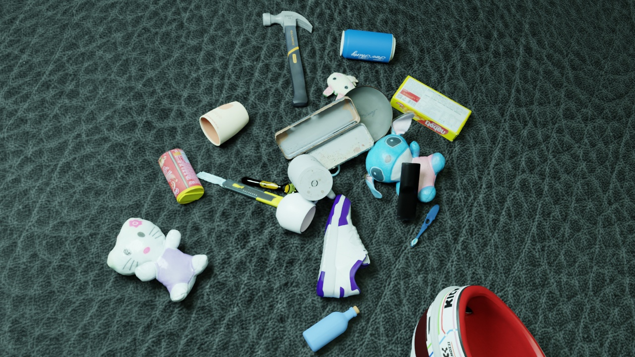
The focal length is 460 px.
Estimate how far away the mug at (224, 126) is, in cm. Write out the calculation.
Endpoints: (204, 134), (244, 107)
Physical size: about 12.4 cm
Size in pixels = sqrt((244 - 204)^2 + (134 - 107)^2) = 48 px
Distance = focal length * physical size / size in pixels = 460 * 12.4 / 48 = 118.8 cm
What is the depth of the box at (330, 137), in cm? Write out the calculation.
Endpoints: (284, 156), (359, 117)
Physical size: about 21.2 cm
Size in pixels = sqrt((359 - 284)^2 + (156 - 117)^2) = 85 px
Distance = focal length * physical size / size in pixels = 460 * 21.2 / 85 = 114.7 cm
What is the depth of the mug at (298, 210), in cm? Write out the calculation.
Endpoints: (279, 202), (310, 223)
Physical size: about 8.9 cm
Size in pixels = sqrt((310 - 279)^2 + (223 - 202)^2) = 37 px
Distance = focal length * physical size / size in pixels = 460 * 8.9 / 37 = 110.6 cm
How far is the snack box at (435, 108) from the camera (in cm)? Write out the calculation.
Endpoints: (398, 89), (463, 127)
Physical size: about 20.5 cm
Size in pixels = sqrt((463 - 398)^2 + (127 - 89)^2) = 75 px
Distance = focal length * physical size / size in pixels = 460 * 20.5 / 75 = 125.7 cm
